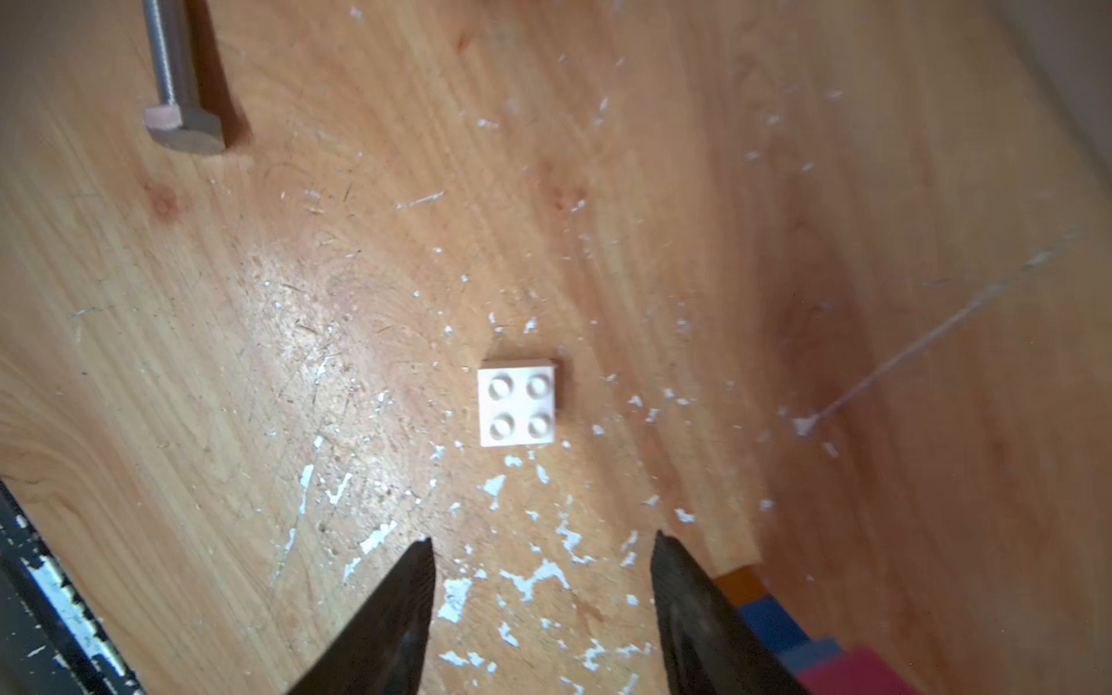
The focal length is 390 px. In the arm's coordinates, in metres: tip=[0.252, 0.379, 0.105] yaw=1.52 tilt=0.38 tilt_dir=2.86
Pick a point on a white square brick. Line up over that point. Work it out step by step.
White square brick: at (515, 384)
Going straight down, the gripper lands at: (531, 448)
Error right in the picture ≈ -0.007 m
Error up in the picture ≈ 0.026 m
Picture right, in the arm's axes = (cos(yaw), sin(yaw)) = (cos(1.52), sin(1.52)) = (0.051, 0.999)
Picture up, in the arm's axes = (-sin(yaw), cos(yaw)) = (-0.999, 0.051)
Move = error right × picture right + error up × picture up = -0.007 × (0.051, 0.999) + 0.026 × (-0.999, 0.051) = (-0.026, -0.006) m
Goal = tip + move = (0.252, 0.379) + (-0.026, -0.006) = (0.226, 0.373) m
Length of the move = √((-0.026)² + (-0.006)²) = 0.027 m
Lined up before the move (within 0.02 m)? 0.027 ≥ 0.02, so no
